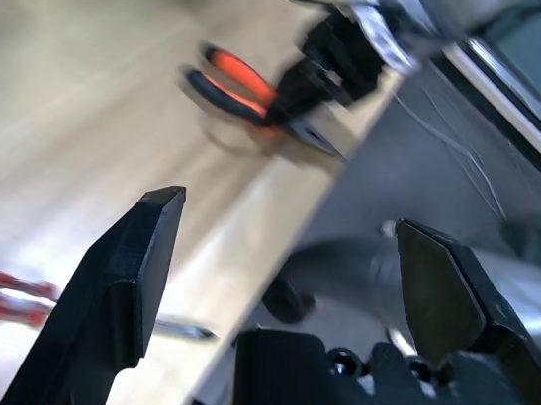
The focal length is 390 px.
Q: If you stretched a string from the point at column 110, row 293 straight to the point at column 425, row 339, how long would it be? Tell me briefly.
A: About 3.0in apart.
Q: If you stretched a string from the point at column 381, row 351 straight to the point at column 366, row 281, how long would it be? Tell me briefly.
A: About 16.2in apart.
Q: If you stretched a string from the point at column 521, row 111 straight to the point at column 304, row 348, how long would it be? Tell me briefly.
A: About 74.3in apart.
